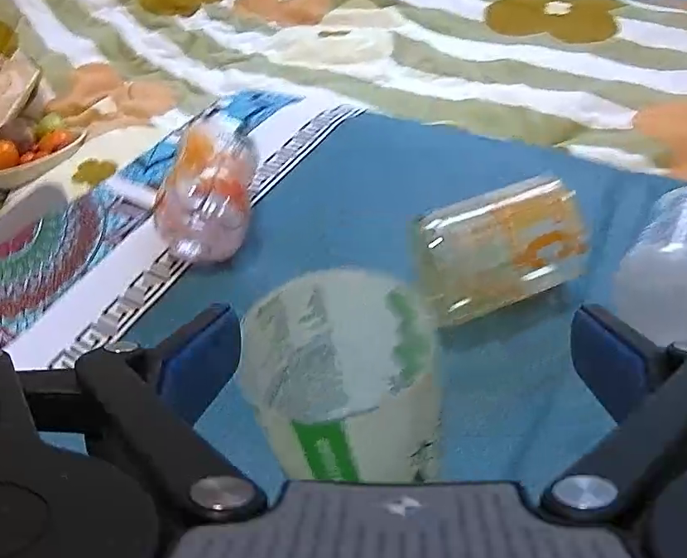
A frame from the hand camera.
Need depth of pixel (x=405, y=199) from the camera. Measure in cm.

41.8 cm or so.

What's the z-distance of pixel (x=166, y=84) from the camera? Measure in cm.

I'd estimate 105.5 cm.

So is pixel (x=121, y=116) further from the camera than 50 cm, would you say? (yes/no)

yes

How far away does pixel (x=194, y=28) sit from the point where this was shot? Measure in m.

1.170 m, roughly.

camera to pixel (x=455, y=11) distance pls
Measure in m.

It's 1.094 m away.

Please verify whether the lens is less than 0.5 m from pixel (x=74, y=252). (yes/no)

yes

